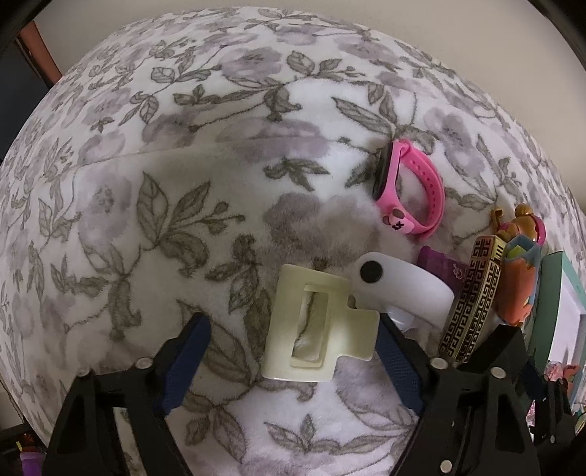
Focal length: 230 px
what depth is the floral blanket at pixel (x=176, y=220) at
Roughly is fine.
133 millimeters.
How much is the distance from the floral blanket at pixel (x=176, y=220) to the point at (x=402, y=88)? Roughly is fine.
236 millimeters.
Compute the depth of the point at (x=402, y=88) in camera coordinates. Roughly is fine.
181 millimeters.
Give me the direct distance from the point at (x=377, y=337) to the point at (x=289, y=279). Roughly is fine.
52 millimeters.
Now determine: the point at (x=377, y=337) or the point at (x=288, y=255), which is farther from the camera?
The point at (x=288, y=255).
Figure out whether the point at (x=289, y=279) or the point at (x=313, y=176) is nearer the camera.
The point at (x=289, y=279).
